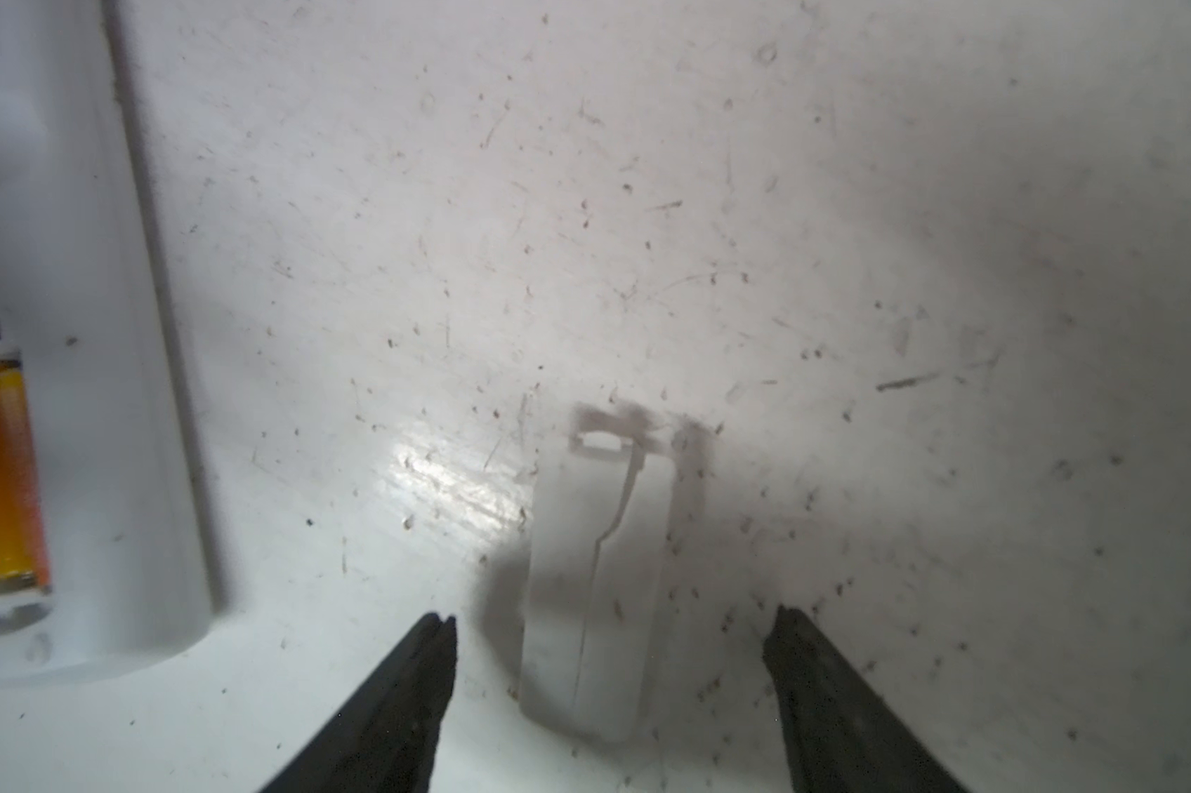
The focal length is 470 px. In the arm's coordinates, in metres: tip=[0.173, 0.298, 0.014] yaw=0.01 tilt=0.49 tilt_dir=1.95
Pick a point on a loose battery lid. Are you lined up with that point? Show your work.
Loose battery lid: at (597, 570)
Going straight down, the gripper lands at: (613, 614)
Gap right in the picture: about -0.004 m
Gap up in the picture: about 0.009 m
Picture right, in the arm's axes = (cos(yaw), sin(yaw)) = (cos(0.01), sin(0.01)) = (1.000, 0.010)
Picture up, in the arm's axes = (-sin(yaw), cos(yaw)) = (-0.010, 1.000)
Move = gap right * picture right + gap up * picture up = -0.004 * (1.000, 0.010) + 0.009 * (-0.010, 1.000) = (-0.004, 0.009) m
New position = tip + move = (0.173, 0.298) + (-0.004, 0.009) = (0.169, 0.307) m
Length of the move = sqrt((-0.004)^2 + 0.009^2) = 0.010 m
Lined up (within 0.02 m)? 0.010 < 0.02, so yes
